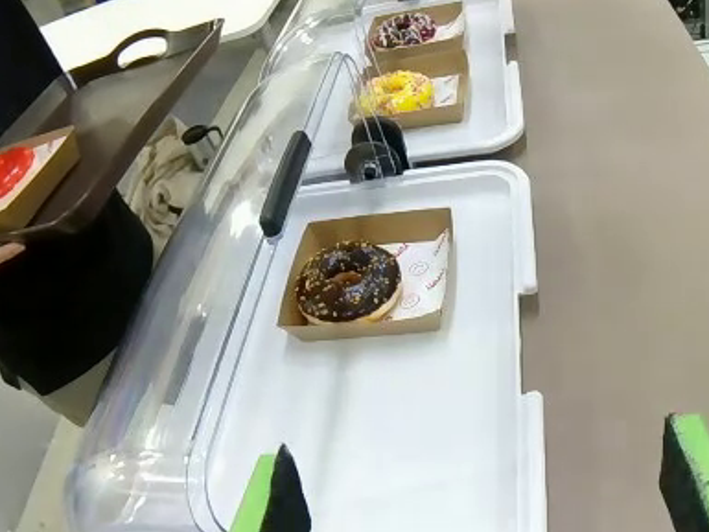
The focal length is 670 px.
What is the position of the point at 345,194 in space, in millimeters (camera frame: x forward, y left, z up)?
(682, 10, 73)

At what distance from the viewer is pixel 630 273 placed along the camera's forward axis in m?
0.53

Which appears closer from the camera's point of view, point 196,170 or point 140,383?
point 140,383

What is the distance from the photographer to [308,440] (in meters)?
0.50

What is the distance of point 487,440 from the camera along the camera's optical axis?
45.5cm

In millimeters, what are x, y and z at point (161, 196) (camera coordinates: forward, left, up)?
(1704, 510, 181)

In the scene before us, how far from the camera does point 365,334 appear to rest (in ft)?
1.79

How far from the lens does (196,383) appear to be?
0.55 meters

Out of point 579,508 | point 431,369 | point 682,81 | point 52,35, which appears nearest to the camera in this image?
point 579,508

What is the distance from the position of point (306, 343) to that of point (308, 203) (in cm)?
17.9

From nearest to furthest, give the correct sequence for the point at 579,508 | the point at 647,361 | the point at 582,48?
the point at 579,508, the point at 647,361, the point at 582,48

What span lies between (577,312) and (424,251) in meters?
0.15

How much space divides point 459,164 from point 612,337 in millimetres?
275

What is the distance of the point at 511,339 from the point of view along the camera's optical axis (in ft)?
1.65

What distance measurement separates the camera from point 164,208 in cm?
171.0

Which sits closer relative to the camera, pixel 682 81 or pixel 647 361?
pixel 647 361

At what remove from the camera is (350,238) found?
63.5 centimetres

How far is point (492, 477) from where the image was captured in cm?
43.3

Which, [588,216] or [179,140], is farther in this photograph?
[179,140]

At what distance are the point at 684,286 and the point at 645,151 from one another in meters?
0.19

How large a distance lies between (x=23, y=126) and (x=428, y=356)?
51.5cm

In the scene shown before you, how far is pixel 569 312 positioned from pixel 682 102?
33.5 centimetres

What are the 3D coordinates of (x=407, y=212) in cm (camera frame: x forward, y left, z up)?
(61.4, -4.9, 4.9)
